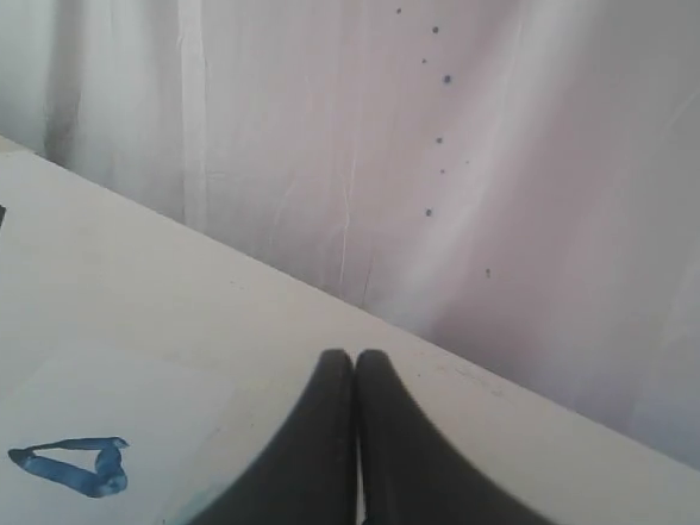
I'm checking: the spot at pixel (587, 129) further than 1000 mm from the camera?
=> no
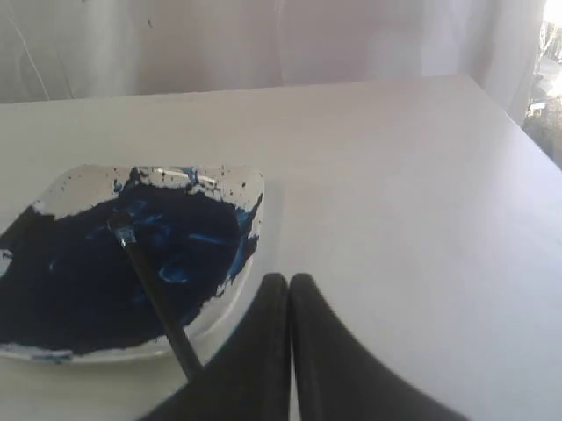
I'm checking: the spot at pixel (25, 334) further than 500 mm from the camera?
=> no
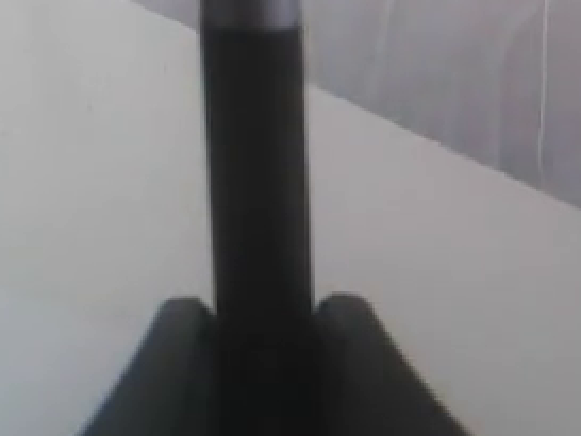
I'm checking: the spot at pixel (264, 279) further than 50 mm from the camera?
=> yes
